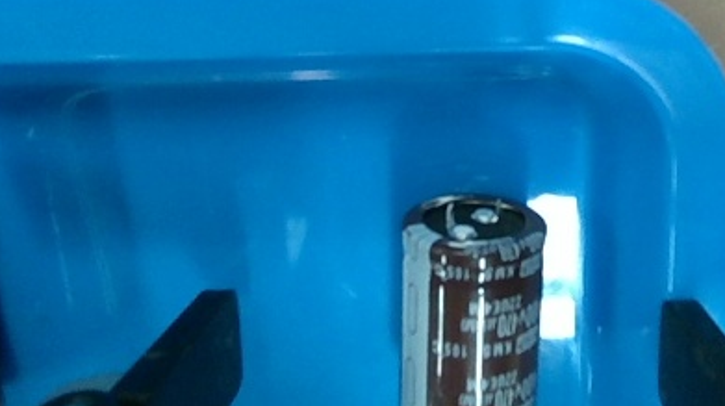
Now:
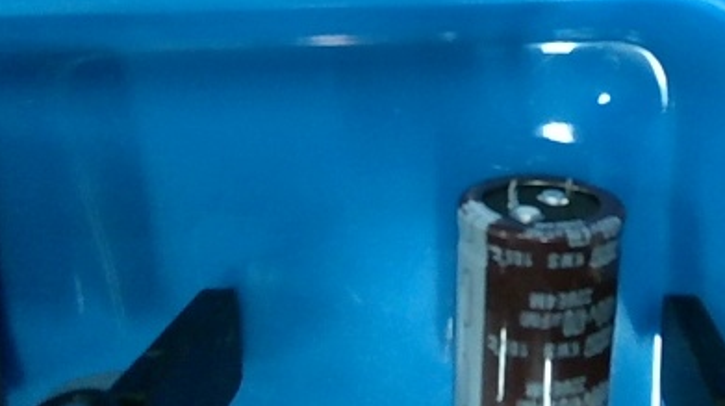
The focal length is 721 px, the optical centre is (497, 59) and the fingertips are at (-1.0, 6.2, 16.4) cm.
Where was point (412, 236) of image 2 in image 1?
[367, 247]
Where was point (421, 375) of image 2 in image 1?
[375, 371]
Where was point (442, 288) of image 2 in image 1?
[393, 291]
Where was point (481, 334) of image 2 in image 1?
[426, 340]
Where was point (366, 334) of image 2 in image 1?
[324, 335]
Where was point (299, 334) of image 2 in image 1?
[272, 332]
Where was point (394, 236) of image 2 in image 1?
[351, 246]
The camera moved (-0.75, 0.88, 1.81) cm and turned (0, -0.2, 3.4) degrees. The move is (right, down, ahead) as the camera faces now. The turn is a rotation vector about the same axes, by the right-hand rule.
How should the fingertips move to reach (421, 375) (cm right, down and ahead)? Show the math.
In image 1: (375, 371)
Lens distortion: small
With the camera's turn undone = (375, 371) rotated by (0, 0.2, -3.4) degrees = (396, 377)
Disparity in x = 396 - 421 = -25 px
Pixels from centre = 396 - 497 = -101 px
Depth = (focal length * move right - pixels from centre * move ahead) / disparity = (721 * (-0.75) - (-101) * 1.81) / (-25) = (-540.75 - (-182.81)) / (-25) = -357.94 / (-25) = 14.3 cm
Right of the camera = (x - centre x) * depth / focal length = (421 - 497) * 14.3 / 721 = -1.5 cm
Down from the camera = (y - centre y) * depth / focal length = (375 - 59) * 14.3 / 721 = 6.3 cm
Offset = (right, down, depth) - fingertips = (-1.5, 6.3, 14.3) - (-1.0, 6.2, 16.4) = (-0.5, 0.1, -2.1) cm
If I closed now, would that point be between the fingertips? yes
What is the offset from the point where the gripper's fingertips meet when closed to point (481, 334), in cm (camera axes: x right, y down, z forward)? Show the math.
In image 1: (426, 340)
Lens distortion: small
With the camera's turn undone = (426, 340) rotated by (0, 0.2, -3.4) degrees = (445, 344)
Disparity in x = 445 - 481 = -36 px
Pixels from centre = 445 - 497 = -52 px
Depth = (focal length * move right - pixels from centre * move ahead) / disparity = (721 * (-0.75) - (-52) * 1.81) / (-36) = (-540.75 - (-94.12)) / (-36) = -446.63 / (-36) = 12.4 cm
Right of the camera = (x - centre x) * depth / focal length = (481 - 497) * 12.4 / 721 = -0.3 cm
Down from the camera = (y - centre y) * depth / focal length = (334 - 59) * 12.4 / 721 = 4.7 cm
Offset = (right, down, depth) - fingertips = (-0.3, 4.7, 12.4) - (-1.0, 6.2, 16.4) = (0.7, -1.5, -4.0) cm
If I closed now, would that point be between the fingertips? no
